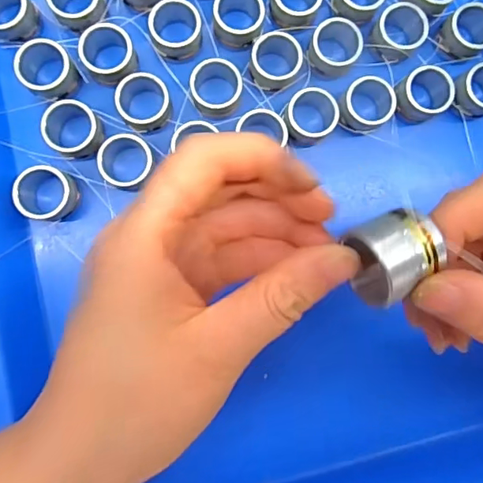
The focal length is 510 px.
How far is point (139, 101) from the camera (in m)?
0.24
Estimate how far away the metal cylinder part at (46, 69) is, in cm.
24.5
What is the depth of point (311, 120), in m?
0.24
